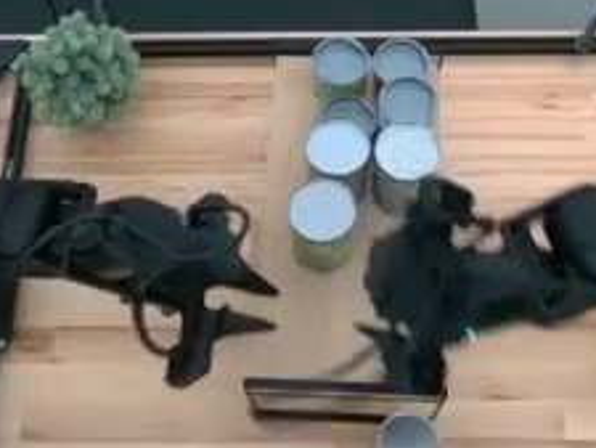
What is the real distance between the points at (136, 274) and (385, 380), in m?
0.231
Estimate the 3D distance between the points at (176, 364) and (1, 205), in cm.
19.6
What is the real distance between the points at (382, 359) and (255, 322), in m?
0.152
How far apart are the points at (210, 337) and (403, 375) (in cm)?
17.4
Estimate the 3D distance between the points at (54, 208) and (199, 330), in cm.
16.0
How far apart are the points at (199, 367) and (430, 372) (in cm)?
19.3
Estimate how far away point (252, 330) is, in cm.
79.3
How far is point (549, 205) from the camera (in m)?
0.590
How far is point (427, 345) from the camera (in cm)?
68.4
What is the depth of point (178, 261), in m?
0.729
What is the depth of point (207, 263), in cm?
70.4
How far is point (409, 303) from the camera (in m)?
0.587
